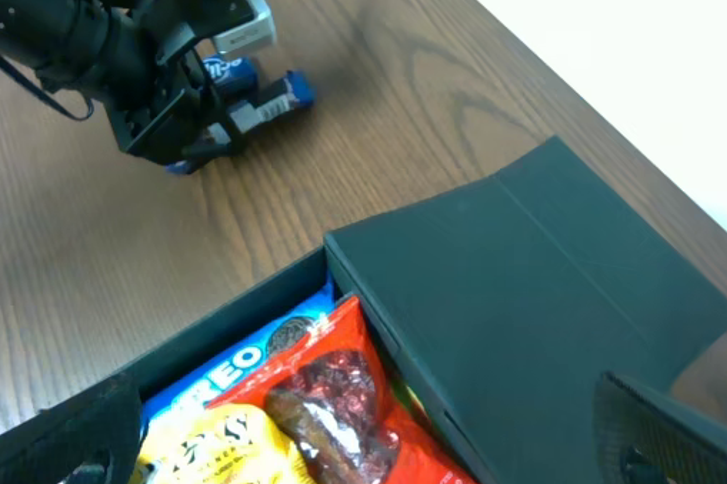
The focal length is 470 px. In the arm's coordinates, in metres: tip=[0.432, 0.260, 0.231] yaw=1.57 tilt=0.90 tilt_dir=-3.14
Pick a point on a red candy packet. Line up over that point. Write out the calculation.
Red candy packet: at (320, 390)
Going straight down, the gripper lands at: (359, 449)
Offset right in the picture ≈ -0.022 m
Offset up in the picture ≈ 0.032 m
Picture right, in the arm's axes = (cos(yaw), sin(yaw)) = (cos(1.57), sin(1.57)) = (0.001, 1.000)
Picture up, in the arm's axes = (-sin(yaw), cos(yaw)) = (-1.000, 0.001)
Move = offset right * picture right + offset up * picture up = -0.022 * (0.001, 1.000) + 0.032 * (-1.000, 0.001) = (-0.032, -0.022) m
New position = tip + move = (0.432, 0.260) + (-0.032, -0.022) = (0.400, 0.238) m
Distance to move = sqrt((-0.032)^2 + (-0.022)^2) = 0.039 m
Lined up before the move (within 0.02 m)? 0.039 >= 0.02, so no
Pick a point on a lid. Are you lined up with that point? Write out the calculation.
Lid: at (529, 291)
Going straight down, the gripper lands at: (359, 449)
Offset right in the picture ≈ 0.120 m
Offset up in the picture ≈ 0.106 m
Picture right, in the arm's axes = (cos(yaw), sin(yaw)) = (cos(1.57), sin(1.57)) = (0.001, 1.000)
Picture up, in the arm's axes = (-sin(yaw), cos(yaw)) = (-1.000, 0.001)
Move = offset right * picture right + offset up * picture up = 0.120 * (0.001, 1.000) + 0.106 * (-1.000, 0.001) = (-0.106, 0.120) m
New position = tip + move = (0.432, 0.260) + (-0.106, 0.120) = (0.326, 0.380) m
Distance to move = sqrt((-0.106)^2 + 0.120^2) = 0.160 m
Lined up (within 0.02 m)? 0.160 >= 0.02, so no
